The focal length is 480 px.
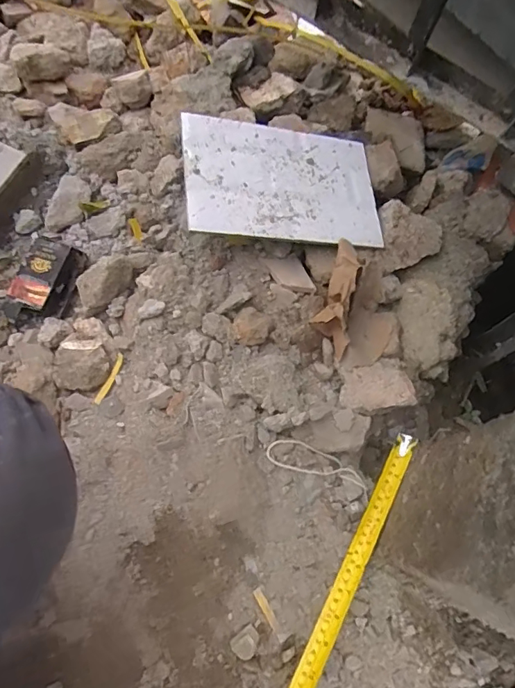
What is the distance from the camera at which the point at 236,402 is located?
1.819ft

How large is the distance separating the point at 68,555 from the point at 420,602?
36.9 centimetres

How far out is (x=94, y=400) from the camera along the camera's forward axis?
0.549 metres

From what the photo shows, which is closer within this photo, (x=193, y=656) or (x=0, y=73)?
(x=193, y=656)

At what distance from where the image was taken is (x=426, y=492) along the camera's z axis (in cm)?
43.2

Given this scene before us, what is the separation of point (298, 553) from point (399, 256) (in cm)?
40.5

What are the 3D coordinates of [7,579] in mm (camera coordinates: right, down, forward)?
(-111, 105, 215)

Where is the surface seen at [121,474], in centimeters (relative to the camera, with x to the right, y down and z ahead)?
(-15.1, 14.5, 53.8)

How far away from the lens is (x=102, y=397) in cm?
55.0

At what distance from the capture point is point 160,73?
2.340ft

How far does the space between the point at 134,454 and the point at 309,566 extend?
225mm

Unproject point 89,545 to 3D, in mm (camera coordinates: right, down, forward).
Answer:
(-182, 217, 524)

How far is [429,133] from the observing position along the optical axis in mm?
779

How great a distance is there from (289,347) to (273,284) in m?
0.084

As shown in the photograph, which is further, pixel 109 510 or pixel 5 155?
pixel 5 155

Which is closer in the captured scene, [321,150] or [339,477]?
[339,477]

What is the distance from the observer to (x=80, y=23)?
29.02 inches

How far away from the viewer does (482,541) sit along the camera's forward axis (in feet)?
0.970

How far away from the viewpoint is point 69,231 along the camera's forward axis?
62.7cm

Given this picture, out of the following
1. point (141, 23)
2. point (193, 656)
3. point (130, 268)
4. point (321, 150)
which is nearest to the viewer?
point (193, 656)

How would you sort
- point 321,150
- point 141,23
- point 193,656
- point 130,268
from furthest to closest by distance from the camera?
point 141,23 → point 321,150 → point 130,268 → point 193,656

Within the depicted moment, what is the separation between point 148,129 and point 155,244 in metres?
0.188

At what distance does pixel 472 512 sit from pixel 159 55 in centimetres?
75.7
